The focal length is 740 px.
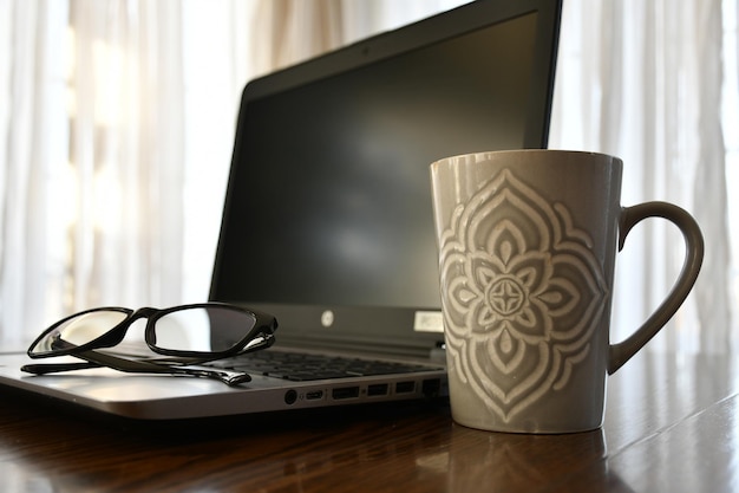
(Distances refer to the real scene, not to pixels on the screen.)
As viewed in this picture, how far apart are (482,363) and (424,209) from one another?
0.32 meters

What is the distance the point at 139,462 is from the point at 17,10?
1.82 m

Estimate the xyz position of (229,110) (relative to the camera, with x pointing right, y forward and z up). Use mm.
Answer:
(-409, 2156, 397)

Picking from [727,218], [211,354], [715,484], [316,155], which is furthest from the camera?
[727,218]

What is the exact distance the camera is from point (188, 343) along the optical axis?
517 millimetres

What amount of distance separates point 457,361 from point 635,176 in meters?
1.35

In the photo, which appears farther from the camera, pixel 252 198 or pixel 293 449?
pixel 252 198

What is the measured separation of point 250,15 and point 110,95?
50cm

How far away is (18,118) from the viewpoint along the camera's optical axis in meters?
1.83

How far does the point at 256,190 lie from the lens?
99 cm

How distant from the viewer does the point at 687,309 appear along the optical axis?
1.59 m

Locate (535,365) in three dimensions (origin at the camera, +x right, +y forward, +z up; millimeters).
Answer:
(93, 416, -67)

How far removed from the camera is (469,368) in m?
0.44

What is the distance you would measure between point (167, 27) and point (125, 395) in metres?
1.87

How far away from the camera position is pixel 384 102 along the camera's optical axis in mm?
824

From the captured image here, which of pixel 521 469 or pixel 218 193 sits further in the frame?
pixel 218 193

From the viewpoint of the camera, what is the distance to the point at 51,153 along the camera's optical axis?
6.23 ft

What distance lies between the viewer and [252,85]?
3.49 feet

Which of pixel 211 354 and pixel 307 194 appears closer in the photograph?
pixel 211 354

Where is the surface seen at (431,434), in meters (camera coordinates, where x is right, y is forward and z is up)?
(0.04, 0.43, -0.11)

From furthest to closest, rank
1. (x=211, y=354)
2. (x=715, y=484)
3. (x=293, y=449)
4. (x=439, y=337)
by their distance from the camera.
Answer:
(x=439, y=337), (x=211, y=354), (x=293, y=449), (x=715, y=484)

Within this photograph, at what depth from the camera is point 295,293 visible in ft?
2.92

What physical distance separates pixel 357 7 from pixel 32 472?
6.45 feet
